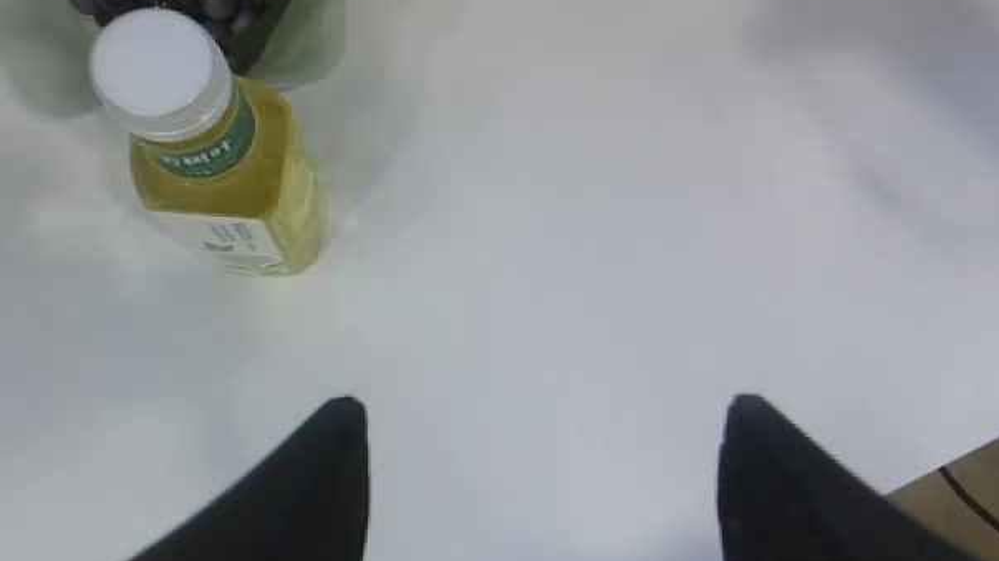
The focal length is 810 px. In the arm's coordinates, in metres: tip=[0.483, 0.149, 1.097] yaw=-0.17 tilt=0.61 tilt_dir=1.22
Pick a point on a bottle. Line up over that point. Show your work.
Bottle: pixel (222, 169)
Where the gripper would land: (457, 435)
Offset right in the image ≈ -0.098 m
Offset up in the image ≈ 0.099 m
Image right, in the arm's axes = (cos(yaw), sin(yaw)) = (cos(-0.17), sin(-0.17)) = (0.986, -0.169)
Image up, in the arm's axes = (-sin(yaw), cos(yaw)) = (0.169, 0.986)
Move = offset right × image right + offset up × image up = -0.098 × (0.986, -0.169) + 0.099 × (0.169, 0.986) = (-0.080, 0.114) m
Target = tip + move = (0.483, 0.149) + (-0.080, 0.114) = (0.403, 0.263) m
Distance to move = √((-0.080)² + 0.114²) = 0.139 m
Already lined up (within 0.02 m)? 0.139 ≥ 0.02, so no
